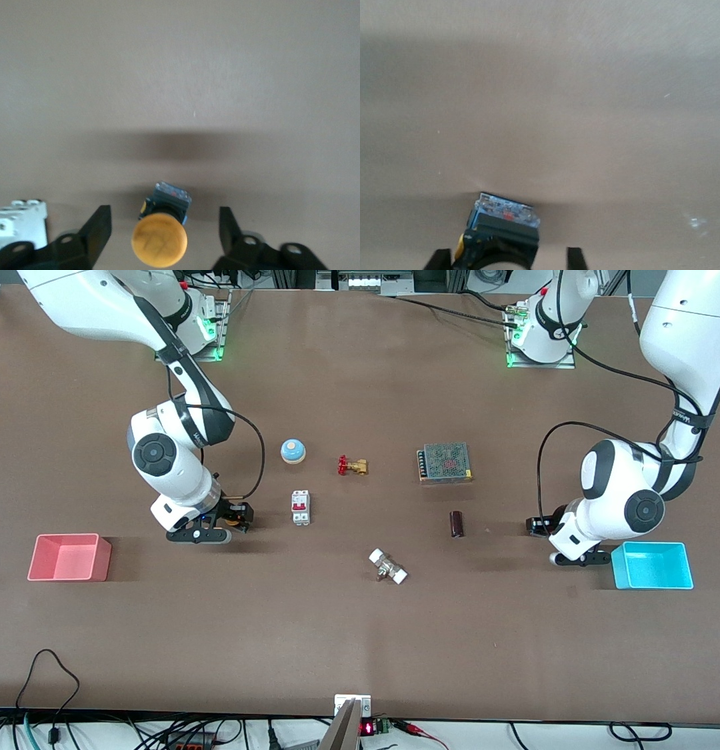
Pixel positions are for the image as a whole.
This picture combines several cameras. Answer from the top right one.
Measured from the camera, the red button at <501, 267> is 12.4 centimeters away.
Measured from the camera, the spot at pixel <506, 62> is 16.2 centimeters away.
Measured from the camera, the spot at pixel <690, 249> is 21.1 centimeters away.
